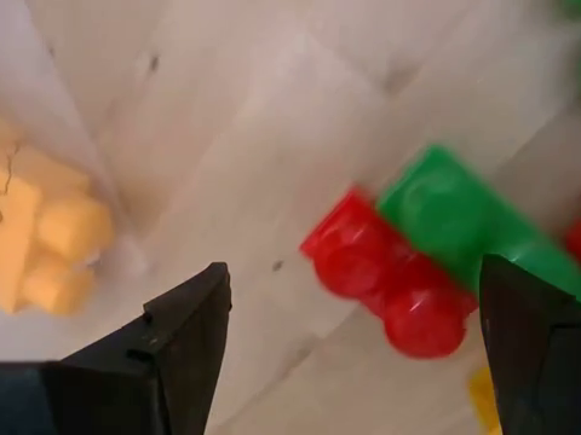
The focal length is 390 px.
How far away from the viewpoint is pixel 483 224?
12.1cm

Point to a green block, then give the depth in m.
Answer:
(469, 218), 0.119 m

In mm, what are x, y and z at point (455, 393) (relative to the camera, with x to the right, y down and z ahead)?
(73, 78, 173)

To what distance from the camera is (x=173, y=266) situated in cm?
18.6

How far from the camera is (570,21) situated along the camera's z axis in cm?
13.1

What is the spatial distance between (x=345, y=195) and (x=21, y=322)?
0.197m

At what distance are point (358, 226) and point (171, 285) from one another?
0.342 feet

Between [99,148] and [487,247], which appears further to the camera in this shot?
[99,148]

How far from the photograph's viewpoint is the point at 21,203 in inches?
5.97

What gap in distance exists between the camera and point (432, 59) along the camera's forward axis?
14.3 centimetres

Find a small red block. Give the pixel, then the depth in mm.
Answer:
(391, 284), 133 mm

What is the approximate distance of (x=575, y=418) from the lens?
63 mm

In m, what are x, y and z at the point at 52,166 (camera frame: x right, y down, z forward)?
(-0.107, -0.023, 0.171)

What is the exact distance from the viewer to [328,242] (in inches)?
5.22

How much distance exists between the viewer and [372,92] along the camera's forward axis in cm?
14.9

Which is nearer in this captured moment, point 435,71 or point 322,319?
point 435,71

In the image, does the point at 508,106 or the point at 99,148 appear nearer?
the point at 508,106

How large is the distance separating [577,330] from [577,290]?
0.077 metres

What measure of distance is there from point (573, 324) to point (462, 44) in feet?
0.349
